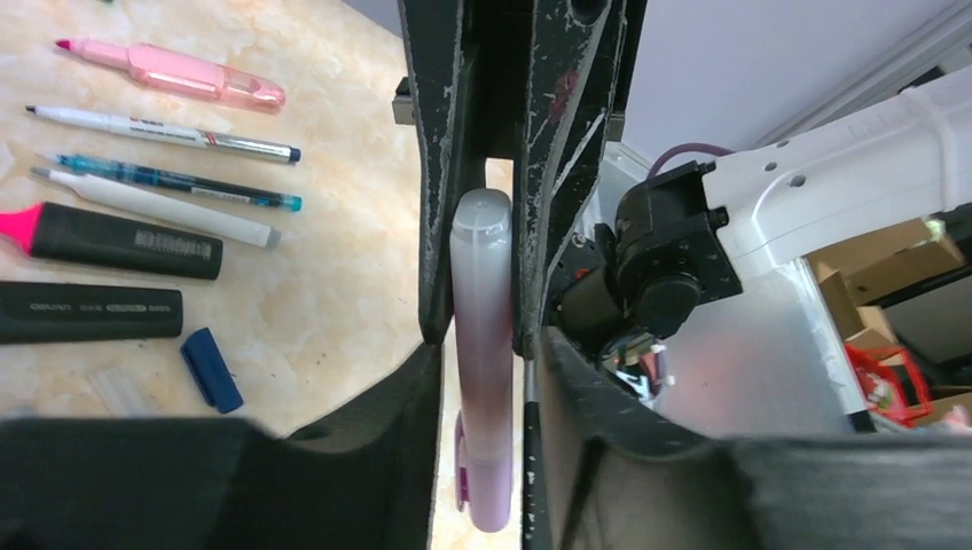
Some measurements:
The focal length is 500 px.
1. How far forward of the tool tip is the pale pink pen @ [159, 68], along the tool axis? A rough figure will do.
~20 cm.
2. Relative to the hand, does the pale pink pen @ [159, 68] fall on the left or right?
Left.
